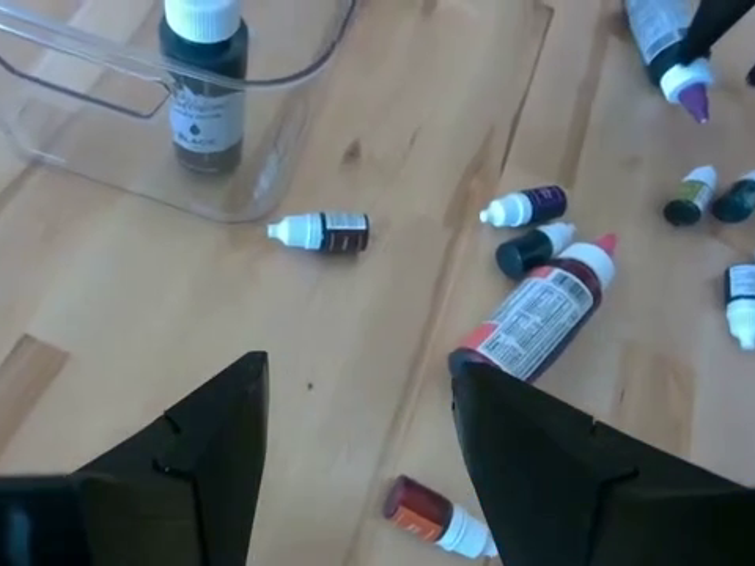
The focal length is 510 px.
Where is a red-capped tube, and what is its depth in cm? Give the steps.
Position in the image: (540, 312)
Opposite edges: (516, 288), (570, 340)
Apparent size = √((570 - 516)² + (340 - 288)²) = 75 px
Real size ≈ 3.3 cm
Depth = focal length · real size / apparent size = 510 · 3.3 / 75 = 22.4 cm
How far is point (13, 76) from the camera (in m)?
0.271
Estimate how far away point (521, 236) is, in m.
0.268
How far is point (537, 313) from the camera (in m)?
0.228
